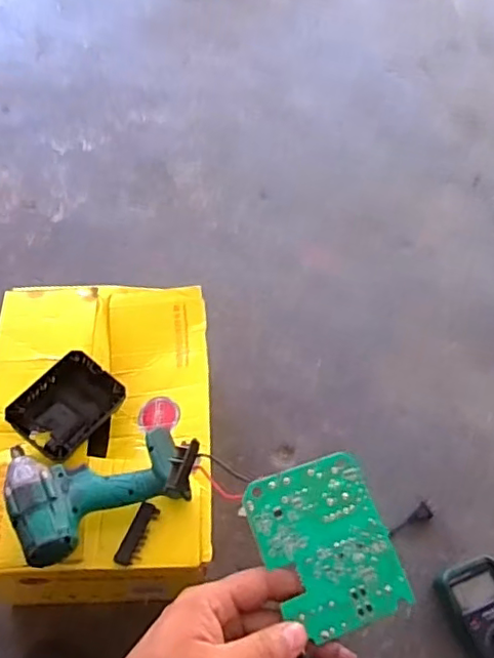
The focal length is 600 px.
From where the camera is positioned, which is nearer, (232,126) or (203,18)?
(232,126)

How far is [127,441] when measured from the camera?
79.1 cm

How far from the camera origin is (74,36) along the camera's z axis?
1.555 m

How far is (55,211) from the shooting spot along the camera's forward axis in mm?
1238

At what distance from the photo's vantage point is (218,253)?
3.922 ft

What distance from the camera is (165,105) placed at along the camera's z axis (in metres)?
1.444

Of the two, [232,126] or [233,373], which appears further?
[232,126]

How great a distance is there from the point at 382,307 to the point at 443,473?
1.074 feet

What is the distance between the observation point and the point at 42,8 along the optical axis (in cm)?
160.9

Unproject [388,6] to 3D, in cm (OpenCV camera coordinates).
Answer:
(40.8, -92.5, 174.0)

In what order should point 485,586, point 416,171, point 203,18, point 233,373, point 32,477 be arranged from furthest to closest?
point 203,18 → point 416,171 → point 233,373 → point 485,586 → point 32,477

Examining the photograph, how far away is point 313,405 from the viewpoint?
102.8cm

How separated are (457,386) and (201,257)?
1.779 feet

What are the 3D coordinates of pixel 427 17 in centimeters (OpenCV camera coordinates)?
(51.0, -87.5, 170.4)

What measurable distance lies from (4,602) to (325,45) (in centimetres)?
149.4

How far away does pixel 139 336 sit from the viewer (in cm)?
85.3

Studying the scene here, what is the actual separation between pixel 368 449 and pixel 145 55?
3.760 feet

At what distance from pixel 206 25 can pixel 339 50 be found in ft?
1.196

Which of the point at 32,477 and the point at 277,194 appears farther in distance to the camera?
the point at 277,194

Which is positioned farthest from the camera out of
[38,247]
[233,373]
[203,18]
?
[203,18]

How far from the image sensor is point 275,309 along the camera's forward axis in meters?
1.124

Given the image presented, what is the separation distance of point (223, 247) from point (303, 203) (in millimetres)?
204

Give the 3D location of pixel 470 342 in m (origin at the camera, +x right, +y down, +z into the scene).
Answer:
(0.412, 0.026, 1.095)
